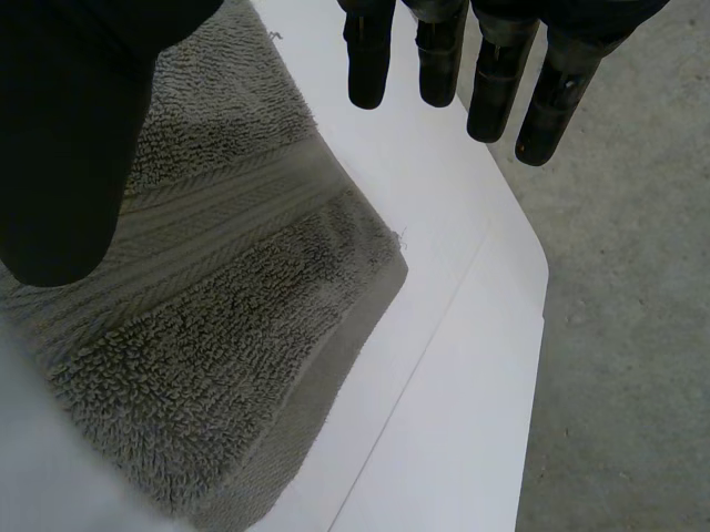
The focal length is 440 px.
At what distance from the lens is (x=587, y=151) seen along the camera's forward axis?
558mm

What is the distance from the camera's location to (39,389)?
119 mm

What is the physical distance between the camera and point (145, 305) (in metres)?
0.137

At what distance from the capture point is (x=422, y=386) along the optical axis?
0.844ft

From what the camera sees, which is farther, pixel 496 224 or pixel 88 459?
pixel 496 224

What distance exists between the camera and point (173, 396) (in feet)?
0.439

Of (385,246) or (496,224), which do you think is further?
(496,224)

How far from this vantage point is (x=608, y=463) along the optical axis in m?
0.736

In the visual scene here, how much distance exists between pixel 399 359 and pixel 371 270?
0.054 metres

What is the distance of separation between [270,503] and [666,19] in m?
0.603

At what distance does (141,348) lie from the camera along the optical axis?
0.131m

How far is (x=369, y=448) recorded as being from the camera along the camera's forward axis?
0.206 meters

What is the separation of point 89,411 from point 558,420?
0.793 m

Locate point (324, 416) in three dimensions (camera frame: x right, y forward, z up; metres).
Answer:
(-0.012, 0.193, -0.068)

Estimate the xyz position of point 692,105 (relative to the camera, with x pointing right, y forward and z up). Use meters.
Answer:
(0.389, 0.493, 0.179)

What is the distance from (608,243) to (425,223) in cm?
38.1

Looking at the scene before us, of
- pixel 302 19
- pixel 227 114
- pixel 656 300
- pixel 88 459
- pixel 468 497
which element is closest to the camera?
pixel 88 459

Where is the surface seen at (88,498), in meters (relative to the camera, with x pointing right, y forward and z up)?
(-0.073, 0.120, -0.065)

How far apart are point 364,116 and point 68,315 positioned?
267 mm

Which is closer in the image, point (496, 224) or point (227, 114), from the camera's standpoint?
point (227, 114)

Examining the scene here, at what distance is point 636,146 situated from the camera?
53.2 centimetres

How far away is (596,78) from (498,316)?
0.340 metres

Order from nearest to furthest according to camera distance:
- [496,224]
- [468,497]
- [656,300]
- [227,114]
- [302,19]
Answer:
[227,114] < [468,497] < [302,19] < [496,224] < [656,300]
